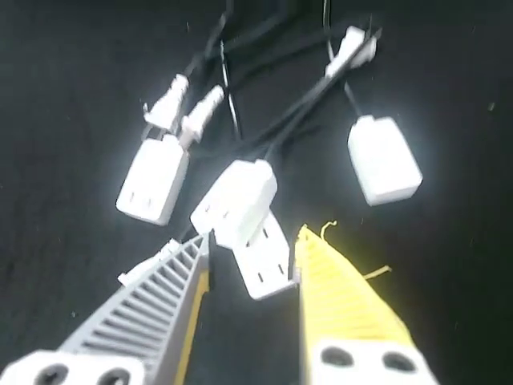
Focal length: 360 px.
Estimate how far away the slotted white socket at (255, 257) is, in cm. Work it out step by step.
True span ≈ 3.1 cm
Opposite edges: (237, 265), (288, 245)
Span in pixels = √((288 − 237)² + (265 − 245)²) = 55 px
Distance from the camera = focal length × true span ÷ span in pixels = 360 × 3.1 ÷ 55 = 20.3 cm
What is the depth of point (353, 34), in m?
0.279
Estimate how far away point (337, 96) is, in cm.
26.7
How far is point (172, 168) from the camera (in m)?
0.234
